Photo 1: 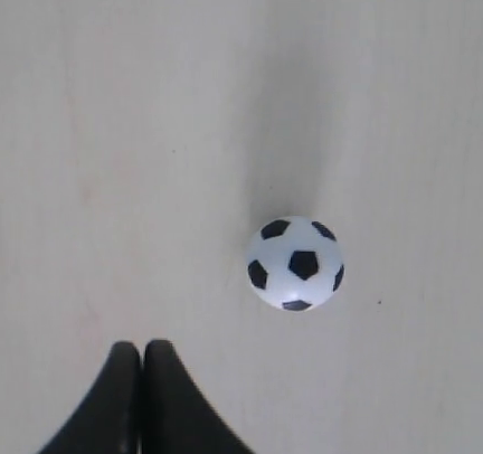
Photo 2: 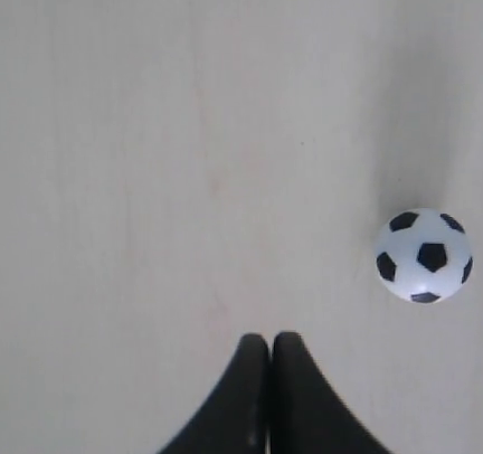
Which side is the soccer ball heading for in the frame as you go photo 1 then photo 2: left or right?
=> right
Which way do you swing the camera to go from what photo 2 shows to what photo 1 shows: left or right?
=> right
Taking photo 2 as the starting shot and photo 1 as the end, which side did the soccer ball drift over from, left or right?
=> right
